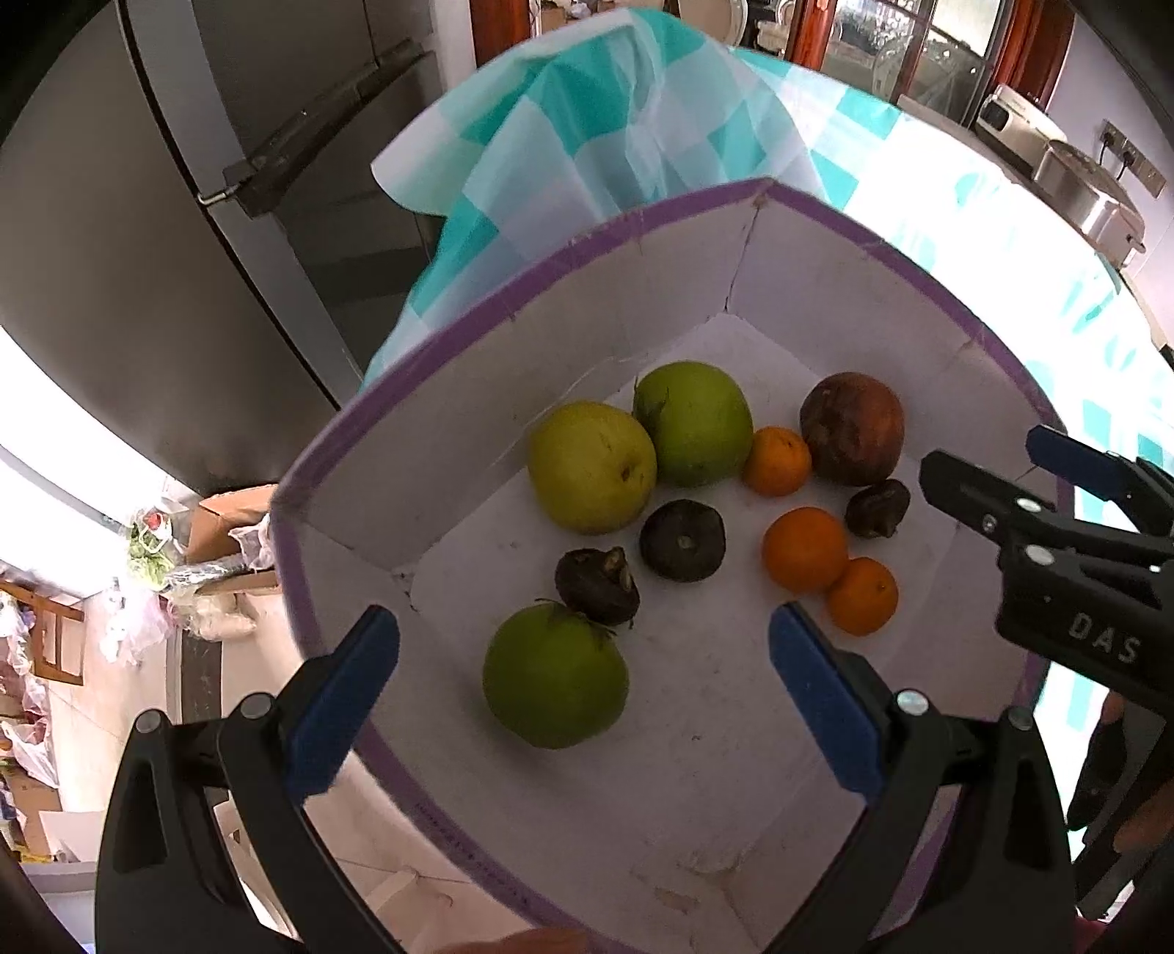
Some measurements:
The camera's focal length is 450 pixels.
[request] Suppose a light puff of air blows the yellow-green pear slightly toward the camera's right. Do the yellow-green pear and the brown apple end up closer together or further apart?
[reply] Closer together.
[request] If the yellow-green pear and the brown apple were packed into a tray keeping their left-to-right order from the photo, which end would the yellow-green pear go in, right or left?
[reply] Left.
